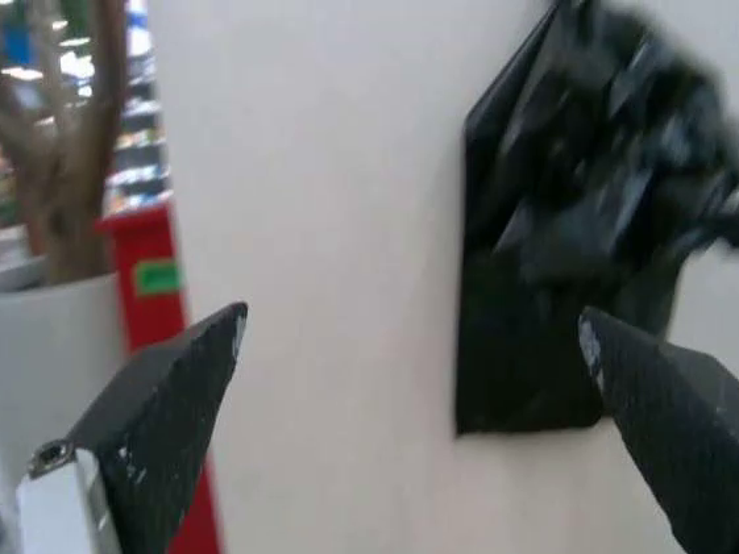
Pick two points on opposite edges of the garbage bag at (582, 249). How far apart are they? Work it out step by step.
Actual size ≈ 35.3 cm
Edges: (465, 135), (664, 329)
Apparent size = sqrt((664 - 465)^2 + (329 - 135)^2) = 278 px
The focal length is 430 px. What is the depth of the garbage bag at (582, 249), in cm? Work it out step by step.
Depth = focal length * actual size / apparent size = 430 * 35.3 / 278 = 54.6 cm
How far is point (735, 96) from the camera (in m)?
0.578
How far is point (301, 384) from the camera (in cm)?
63.3
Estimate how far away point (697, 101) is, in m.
0.489
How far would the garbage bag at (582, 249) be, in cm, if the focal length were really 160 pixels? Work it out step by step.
Depth = focal length * actual size / apparent size = 160 * 35.3 / 278 = 20.3 cm
